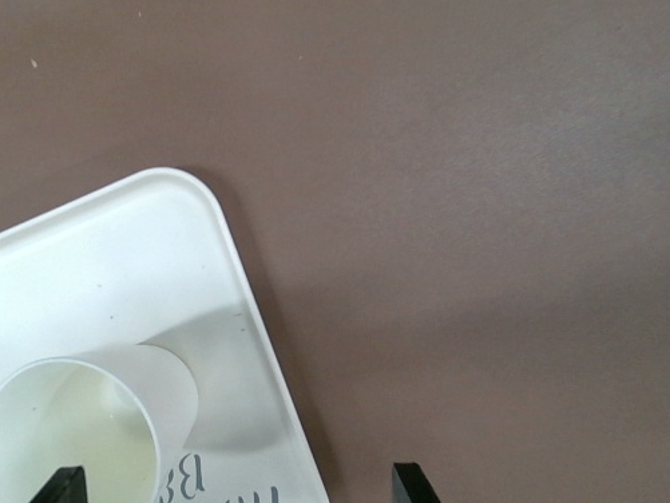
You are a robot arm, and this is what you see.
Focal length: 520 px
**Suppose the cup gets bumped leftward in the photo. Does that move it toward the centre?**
no

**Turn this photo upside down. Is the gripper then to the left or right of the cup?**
left

